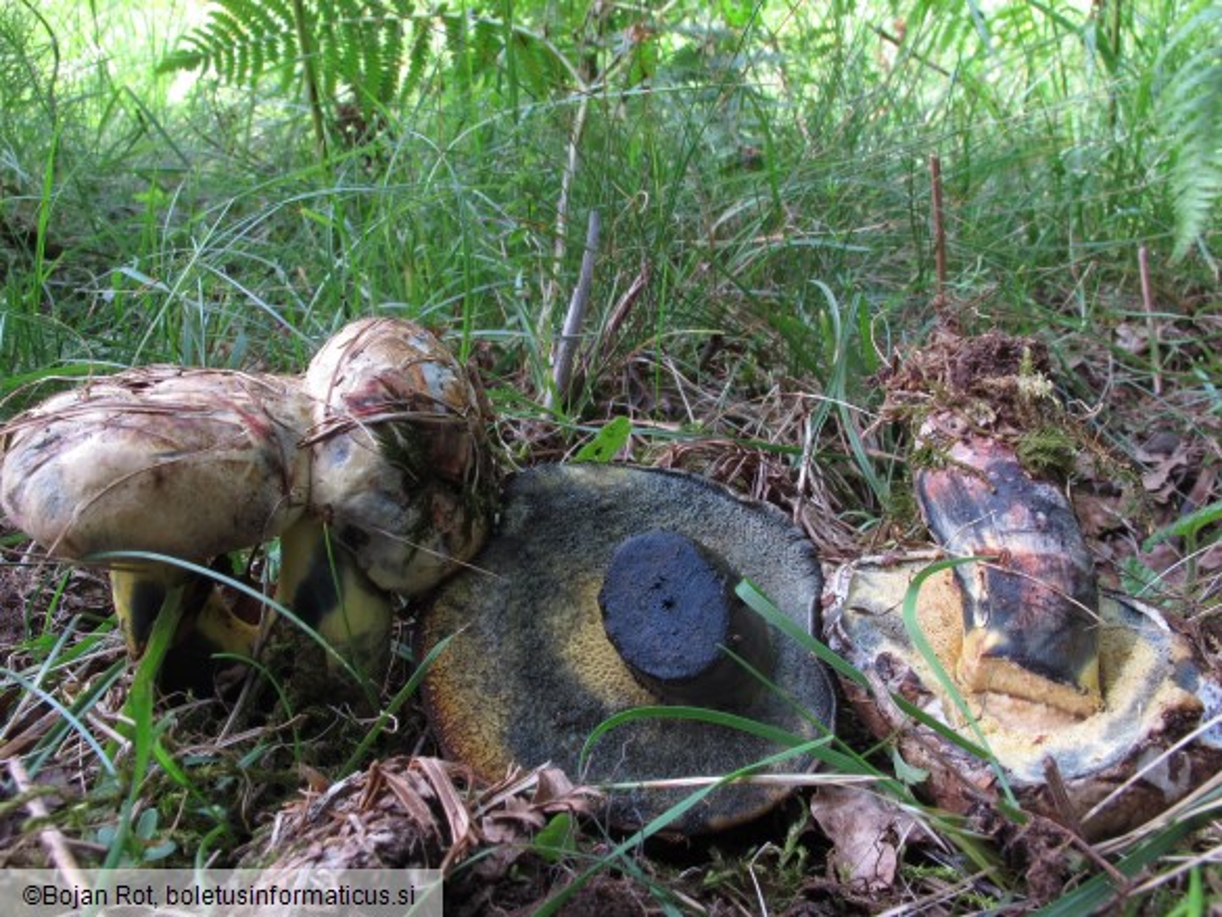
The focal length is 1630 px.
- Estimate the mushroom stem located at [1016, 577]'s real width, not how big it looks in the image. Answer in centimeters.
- 3.4cm
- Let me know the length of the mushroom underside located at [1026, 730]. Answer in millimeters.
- 102mm
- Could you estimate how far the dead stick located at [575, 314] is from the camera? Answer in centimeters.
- 58.2cm
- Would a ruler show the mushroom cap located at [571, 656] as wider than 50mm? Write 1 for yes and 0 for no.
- 1
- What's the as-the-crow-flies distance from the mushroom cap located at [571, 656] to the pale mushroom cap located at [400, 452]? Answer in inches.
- 3.0in
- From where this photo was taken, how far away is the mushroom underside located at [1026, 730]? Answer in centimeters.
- 40.8cm
